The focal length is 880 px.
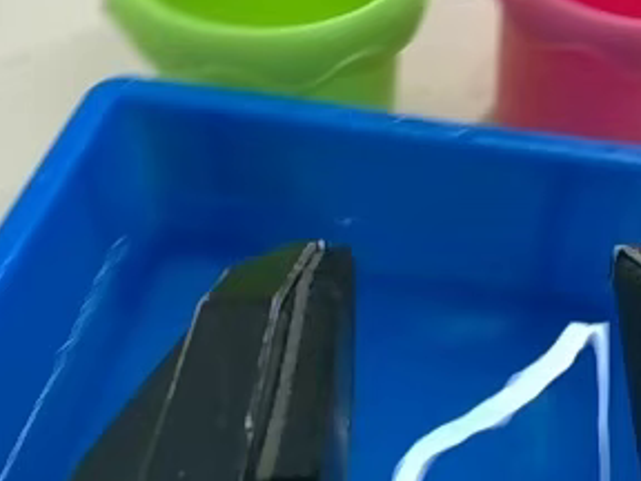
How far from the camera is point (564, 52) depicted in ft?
0.929

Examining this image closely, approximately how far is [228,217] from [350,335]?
0.212m

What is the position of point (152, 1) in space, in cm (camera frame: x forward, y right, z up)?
(28.2, -5.2, 7.5)

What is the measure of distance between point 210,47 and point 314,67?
32 mm

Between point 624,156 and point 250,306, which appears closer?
point 250,306

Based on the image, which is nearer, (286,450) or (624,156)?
(286,450)

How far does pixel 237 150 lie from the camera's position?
27.6 cm

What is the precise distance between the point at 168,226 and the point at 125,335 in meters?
0.039

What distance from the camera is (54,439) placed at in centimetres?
25.8

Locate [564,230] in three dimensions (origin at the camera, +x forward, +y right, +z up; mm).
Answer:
(258, 74, 3)

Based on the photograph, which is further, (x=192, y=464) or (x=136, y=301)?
(x=136, y=301)

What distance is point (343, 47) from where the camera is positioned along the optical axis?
0.272 m

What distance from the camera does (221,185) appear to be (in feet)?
0.942

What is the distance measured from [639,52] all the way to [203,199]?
150 millimetres

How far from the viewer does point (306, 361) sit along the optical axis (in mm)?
70

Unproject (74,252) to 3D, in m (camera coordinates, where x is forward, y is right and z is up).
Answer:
(0.261, -0.069, -0.003)

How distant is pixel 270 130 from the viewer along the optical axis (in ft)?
0.878

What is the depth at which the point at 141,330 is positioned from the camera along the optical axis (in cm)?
28.8

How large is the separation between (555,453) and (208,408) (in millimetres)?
199

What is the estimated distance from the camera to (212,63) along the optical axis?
0.896ft
